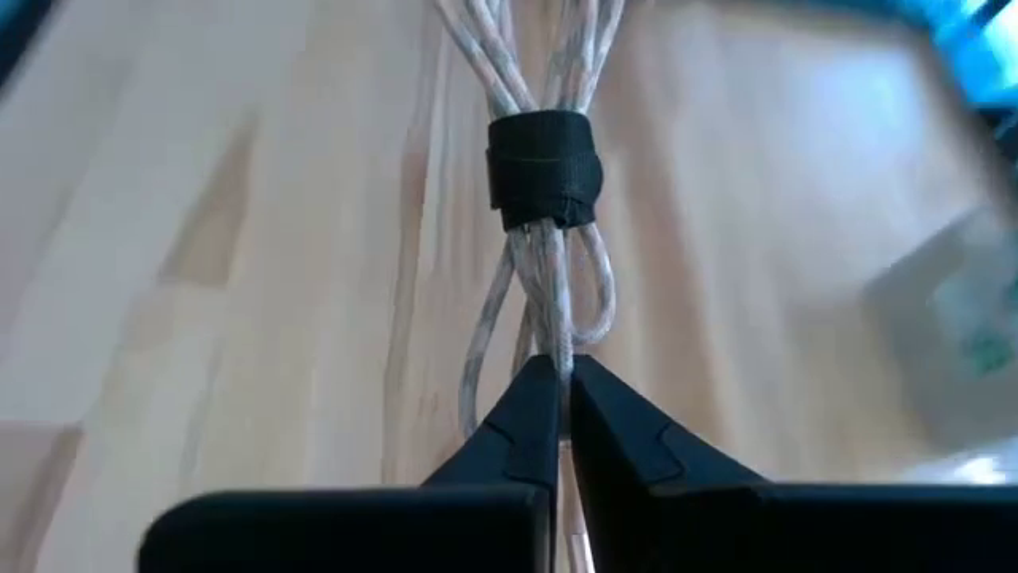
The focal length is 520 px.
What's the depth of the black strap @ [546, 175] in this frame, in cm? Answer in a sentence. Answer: The estimated depth of the black strap @ [546, 175] from the camera is 10.0 cm.
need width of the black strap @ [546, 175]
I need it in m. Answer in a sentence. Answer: The real-world width of the black strap @ [546, 175] is close to 0.023 m.
